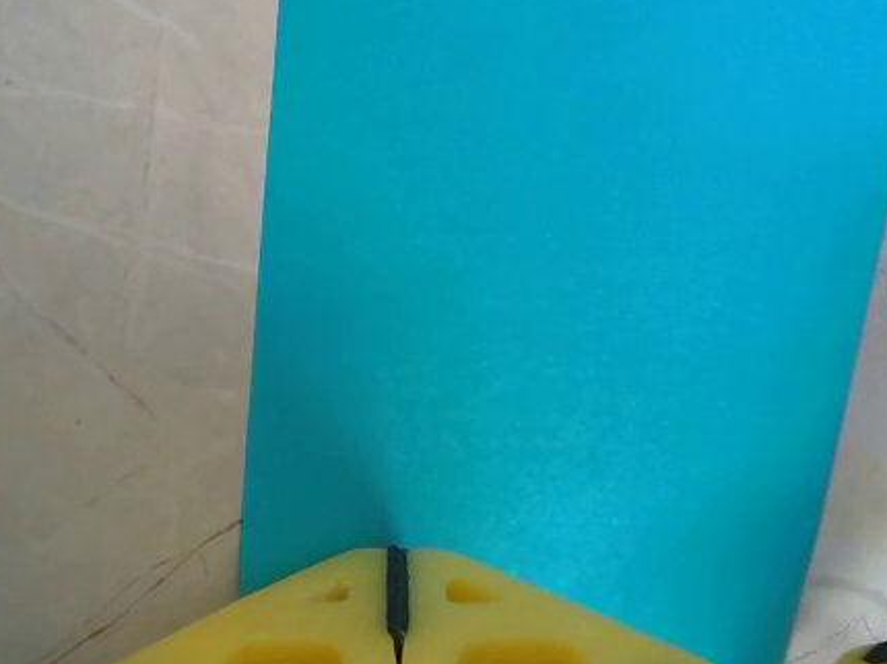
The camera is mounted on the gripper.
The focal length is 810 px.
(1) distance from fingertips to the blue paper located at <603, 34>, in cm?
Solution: 7.1 centimeters
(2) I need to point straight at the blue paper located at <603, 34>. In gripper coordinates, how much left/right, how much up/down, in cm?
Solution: right: 2.5 centimeters, up: 5.7 centimeters
